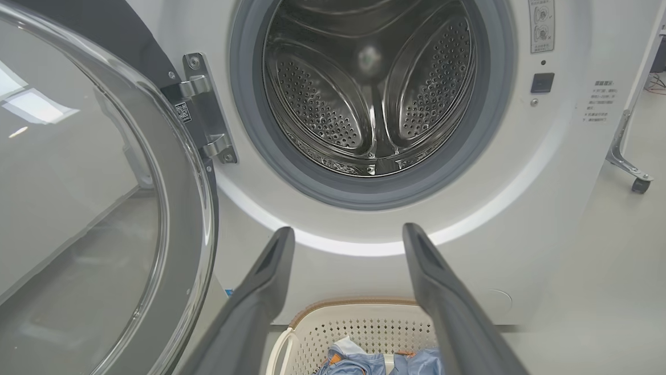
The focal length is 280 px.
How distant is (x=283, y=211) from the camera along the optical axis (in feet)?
1.495

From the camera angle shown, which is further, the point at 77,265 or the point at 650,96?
the point at 650,96

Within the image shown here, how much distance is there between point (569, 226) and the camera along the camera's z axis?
0.386m

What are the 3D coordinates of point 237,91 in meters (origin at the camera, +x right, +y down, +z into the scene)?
(-0.124, -0.125, 0.375)

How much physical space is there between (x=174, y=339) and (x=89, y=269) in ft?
0.294

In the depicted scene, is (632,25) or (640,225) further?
(640,225)

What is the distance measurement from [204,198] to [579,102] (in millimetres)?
417

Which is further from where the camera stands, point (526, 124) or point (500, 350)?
point (526, 124)

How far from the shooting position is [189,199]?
25.1 centimetres

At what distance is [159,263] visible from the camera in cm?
24.8

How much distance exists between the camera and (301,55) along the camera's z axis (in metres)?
0.620

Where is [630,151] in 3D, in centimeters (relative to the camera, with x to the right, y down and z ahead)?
(126.6, -15.7, 110.7)

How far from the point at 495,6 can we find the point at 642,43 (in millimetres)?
161

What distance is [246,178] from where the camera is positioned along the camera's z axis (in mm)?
435

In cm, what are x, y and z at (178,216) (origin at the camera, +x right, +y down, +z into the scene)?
(-13.7, 2.6, 25.3)

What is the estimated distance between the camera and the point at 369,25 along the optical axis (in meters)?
0.576

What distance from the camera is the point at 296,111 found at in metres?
0.616

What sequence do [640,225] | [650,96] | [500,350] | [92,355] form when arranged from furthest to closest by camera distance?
[650,96], [640,225], [92,355], [500,350]

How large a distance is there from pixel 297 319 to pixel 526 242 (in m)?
0.378

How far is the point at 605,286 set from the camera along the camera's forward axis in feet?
1.921

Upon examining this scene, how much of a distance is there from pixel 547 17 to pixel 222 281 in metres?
0.620

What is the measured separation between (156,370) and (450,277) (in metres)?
0.203

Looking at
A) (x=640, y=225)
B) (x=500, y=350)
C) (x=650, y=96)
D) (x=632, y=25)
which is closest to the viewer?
(x=500, y=350)
